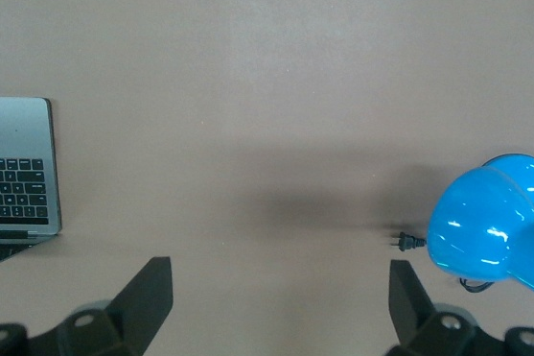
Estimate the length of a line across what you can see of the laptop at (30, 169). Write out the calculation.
Real size: about 22.7 cm
Endpoints: (30, 98), (30, 246)
Size in pixels = 246 - 98 = 148 px
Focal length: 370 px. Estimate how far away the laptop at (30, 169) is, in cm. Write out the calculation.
Distance from the camera = focal length * real size / size in pixels = 370 * 22.7 / 148 = 56.8 cm
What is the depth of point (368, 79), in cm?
54.0
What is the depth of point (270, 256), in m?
0.581
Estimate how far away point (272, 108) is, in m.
0.547
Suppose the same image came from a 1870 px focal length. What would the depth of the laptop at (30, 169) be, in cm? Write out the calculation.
Distance from the camera = focal length * real size / size in pixels = 1870 * 22.7 / 148 = 286.8 cm
